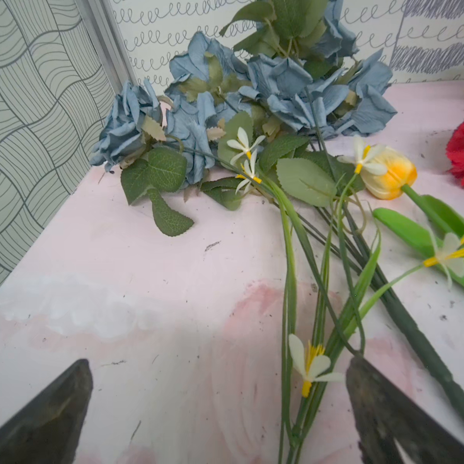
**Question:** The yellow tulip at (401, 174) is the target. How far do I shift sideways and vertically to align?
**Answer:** right 133 millimeters; up 33 millimeters

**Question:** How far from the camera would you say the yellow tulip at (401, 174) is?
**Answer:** around 190 millimeters

